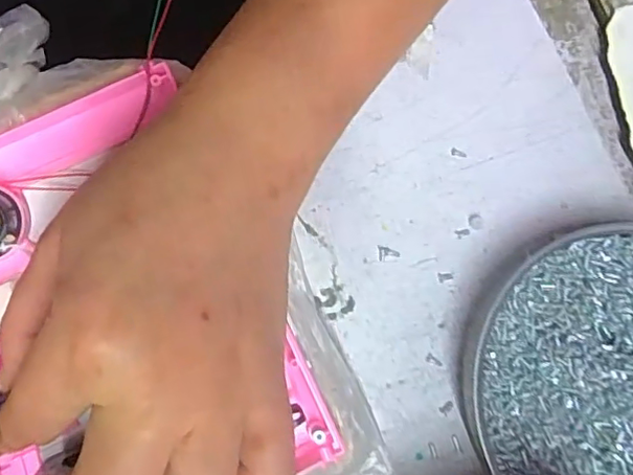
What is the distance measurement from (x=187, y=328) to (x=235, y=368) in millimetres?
22

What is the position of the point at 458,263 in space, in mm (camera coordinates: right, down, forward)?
(61, 8, 293)

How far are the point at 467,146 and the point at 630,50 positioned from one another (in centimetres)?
8.9

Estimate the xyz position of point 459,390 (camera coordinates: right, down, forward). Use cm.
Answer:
(5.8, 6.3, 29.2)

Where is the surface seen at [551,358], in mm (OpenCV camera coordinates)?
(96, 47, 293)

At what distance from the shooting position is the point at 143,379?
0.163 meters

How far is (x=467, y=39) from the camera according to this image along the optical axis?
295 mm

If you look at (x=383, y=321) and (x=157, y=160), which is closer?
(x=157, y=160)

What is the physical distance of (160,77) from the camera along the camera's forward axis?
0.748 ft

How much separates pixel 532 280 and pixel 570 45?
115 mm

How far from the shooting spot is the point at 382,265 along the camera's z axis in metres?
0.288

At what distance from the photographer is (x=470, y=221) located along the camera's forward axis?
0.294m

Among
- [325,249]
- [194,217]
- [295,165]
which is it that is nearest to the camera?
[194,217]

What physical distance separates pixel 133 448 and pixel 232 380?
0.110ft

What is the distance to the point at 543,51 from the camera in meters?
0.303

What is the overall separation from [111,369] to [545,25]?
0.851 feet

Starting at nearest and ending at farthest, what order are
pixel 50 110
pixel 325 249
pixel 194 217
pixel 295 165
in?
pixel 194 217 → pixel 295 165 → pixel 50 110 → pixel 325 249

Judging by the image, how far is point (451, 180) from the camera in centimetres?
29.4

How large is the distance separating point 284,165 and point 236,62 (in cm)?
3.8

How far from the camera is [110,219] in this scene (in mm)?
169

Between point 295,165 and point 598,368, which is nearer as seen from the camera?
point 295,165

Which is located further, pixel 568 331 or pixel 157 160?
pixel 568 331

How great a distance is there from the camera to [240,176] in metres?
0.190
